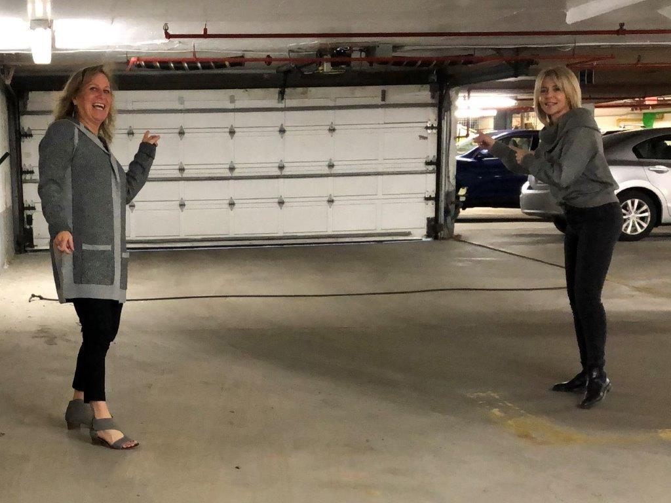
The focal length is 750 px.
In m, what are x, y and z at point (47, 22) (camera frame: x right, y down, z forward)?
(-2.51, -2.00, 6.57)

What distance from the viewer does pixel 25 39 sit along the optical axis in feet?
25.8

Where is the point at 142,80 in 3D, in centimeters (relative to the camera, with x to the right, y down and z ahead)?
(-265, -235, 1034)

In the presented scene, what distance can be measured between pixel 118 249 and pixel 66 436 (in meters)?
0.94

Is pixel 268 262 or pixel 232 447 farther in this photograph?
pixel 268 262

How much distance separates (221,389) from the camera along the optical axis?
431 centimetres

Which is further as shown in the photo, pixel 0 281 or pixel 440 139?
pixel 440 139

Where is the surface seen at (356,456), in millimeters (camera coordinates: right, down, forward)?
(94, 906, 3320)

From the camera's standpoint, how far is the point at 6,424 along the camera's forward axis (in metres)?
3.71

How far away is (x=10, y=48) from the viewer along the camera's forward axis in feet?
26.6

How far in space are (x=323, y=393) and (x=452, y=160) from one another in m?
7.63

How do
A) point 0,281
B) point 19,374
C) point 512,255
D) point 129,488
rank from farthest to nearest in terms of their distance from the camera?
point 512,255 → point 0,281 → point 19,374 → point 129,488

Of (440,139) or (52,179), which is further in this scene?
(440,139)

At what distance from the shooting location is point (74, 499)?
9.46 feet

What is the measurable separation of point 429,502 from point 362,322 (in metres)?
3.17

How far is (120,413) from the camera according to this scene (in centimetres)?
389

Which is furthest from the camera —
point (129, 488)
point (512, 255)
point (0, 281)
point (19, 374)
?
point (512, 255)

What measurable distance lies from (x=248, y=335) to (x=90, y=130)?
253 cm

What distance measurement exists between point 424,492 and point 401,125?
8.57 meters

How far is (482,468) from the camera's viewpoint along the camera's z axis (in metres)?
3.19

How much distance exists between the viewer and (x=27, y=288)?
7.55 m

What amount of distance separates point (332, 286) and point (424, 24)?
2.82m

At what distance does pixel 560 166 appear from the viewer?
383 cm
